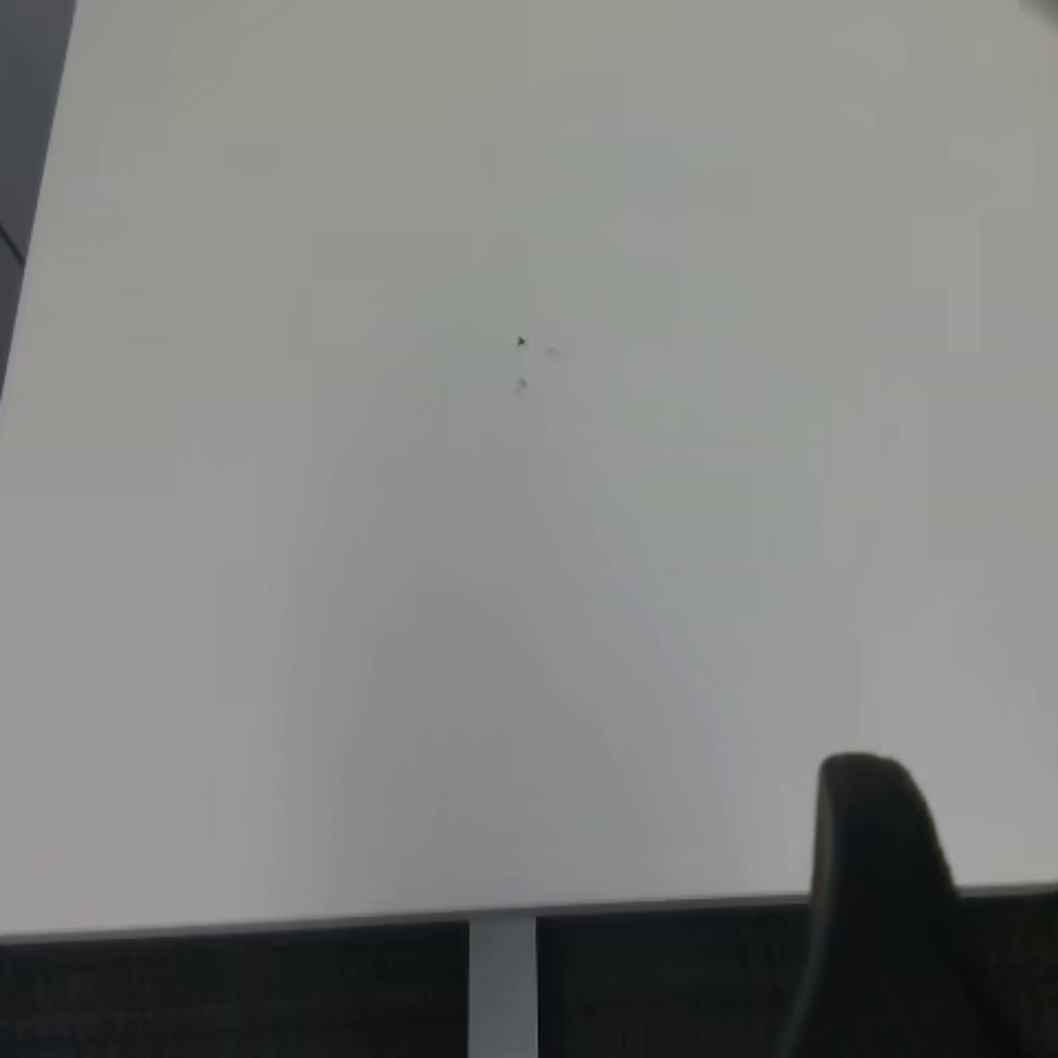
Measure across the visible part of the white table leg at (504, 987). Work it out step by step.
Actual size: about 6.3 cm
Edges: (470, 987), (536, 987)
Size in pixels = 536 - 470 = 66 px
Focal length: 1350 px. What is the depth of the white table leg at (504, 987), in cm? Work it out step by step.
Depth = focal length * actual size / size in pixels = 1350 * 6.3 / 66 = 128.9 cm
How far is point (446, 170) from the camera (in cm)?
63.6
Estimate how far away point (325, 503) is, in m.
0.560
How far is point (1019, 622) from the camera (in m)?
0.521
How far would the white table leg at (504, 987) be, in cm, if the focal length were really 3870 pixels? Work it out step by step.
Depth = focal length * actual size / size in pixels = 3870 * 6.3 / 66 = 369.4 cm
